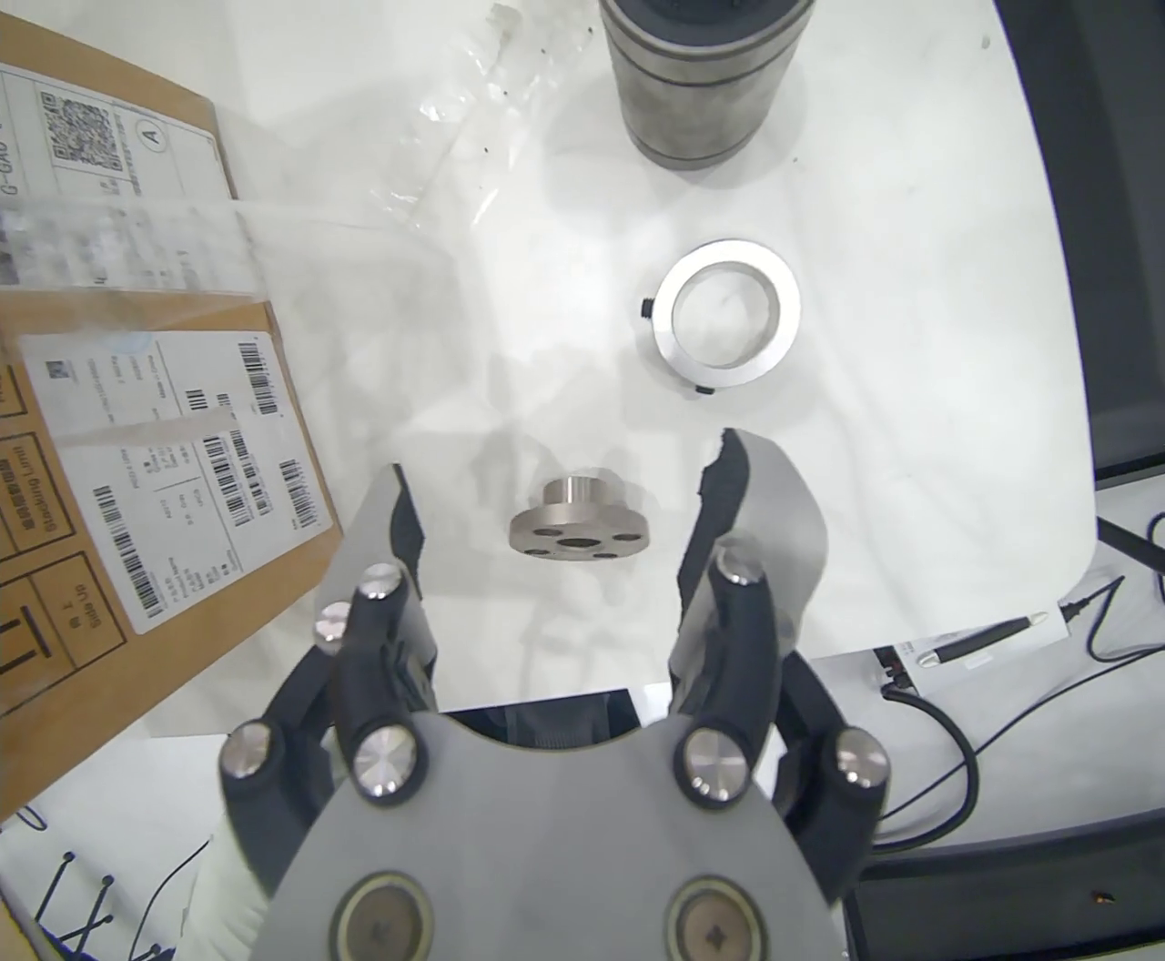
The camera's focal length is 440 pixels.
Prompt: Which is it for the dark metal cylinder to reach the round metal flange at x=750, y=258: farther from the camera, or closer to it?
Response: farther

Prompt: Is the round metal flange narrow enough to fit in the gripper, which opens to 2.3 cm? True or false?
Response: false

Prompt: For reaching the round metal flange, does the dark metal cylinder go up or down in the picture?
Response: down

